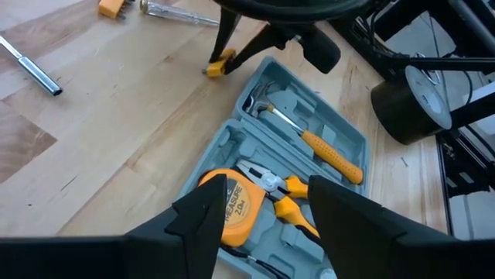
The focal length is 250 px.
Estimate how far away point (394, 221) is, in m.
0.066
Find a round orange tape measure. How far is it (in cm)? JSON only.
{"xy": [244, 193], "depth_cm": 22.3}
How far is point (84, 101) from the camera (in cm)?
21.0
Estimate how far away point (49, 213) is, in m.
0.168
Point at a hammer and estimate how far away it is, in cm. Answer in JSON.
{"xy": [258, 103], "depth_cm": 29.2}
